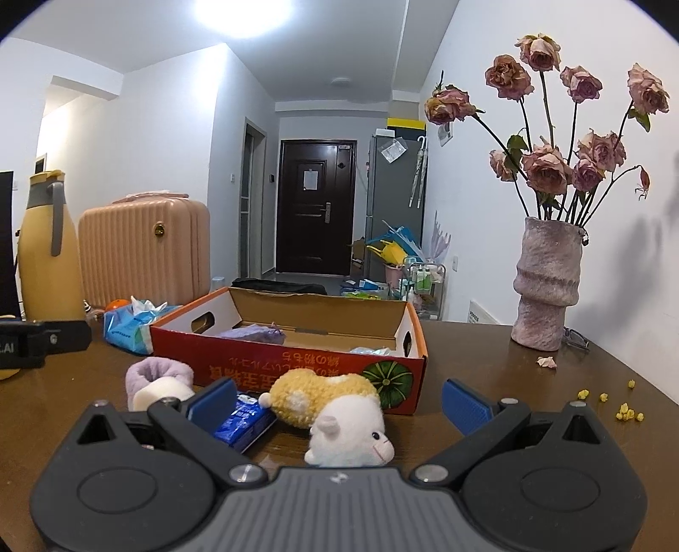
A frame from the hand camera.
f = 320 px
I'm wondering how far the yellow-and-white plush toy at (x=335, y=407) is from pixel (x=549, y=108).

1.07 m

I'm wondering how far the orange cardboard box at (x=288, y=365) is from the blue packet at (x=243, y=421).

0.08 m

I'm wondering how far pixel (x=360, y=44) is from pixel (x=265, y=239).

3.02 m

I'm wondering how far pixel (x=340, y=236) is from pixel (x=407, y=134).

2.25 m

